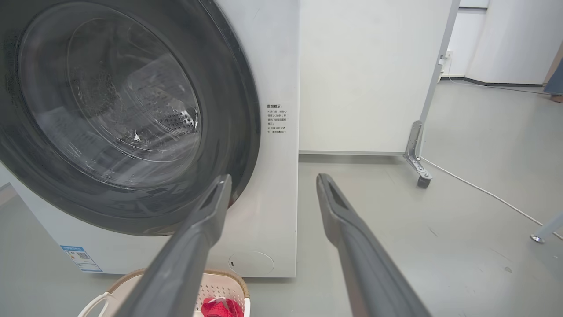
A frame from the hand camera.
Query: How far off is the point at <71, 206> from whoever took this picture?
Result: 411mm
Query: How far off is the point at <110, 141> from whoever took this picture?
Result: 416mm
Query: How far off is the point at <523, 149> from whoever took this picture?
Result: 1135mm
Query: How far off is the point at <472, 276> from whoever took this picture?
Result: 555mm
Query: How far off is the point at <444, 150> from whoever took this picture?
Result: 1187mm
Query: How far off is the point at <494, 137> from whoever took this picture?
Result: 1302mm
